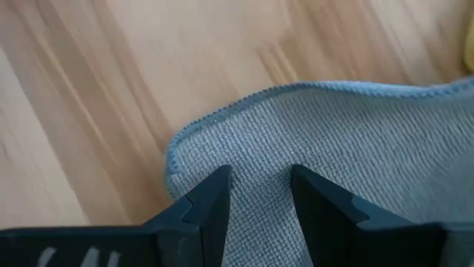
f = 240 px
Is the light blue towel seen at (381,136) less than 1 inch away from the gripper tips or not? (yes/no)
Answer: no
